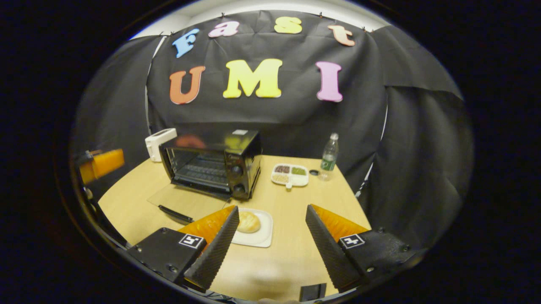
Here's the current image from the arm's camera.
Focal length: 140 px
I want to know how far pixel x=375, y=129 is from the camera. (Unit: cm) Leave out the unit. 70.7
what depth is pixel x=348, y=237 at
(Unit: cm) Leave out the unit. 6.6
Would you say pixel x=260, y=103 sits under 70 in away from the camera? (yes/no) Yes
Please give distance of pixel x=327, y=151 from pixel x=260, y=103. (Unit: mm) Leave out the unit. 485
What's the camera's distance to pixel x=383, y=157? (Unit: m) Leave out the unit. 0.677
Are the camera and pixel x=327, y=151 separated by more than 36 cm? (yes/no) Yes
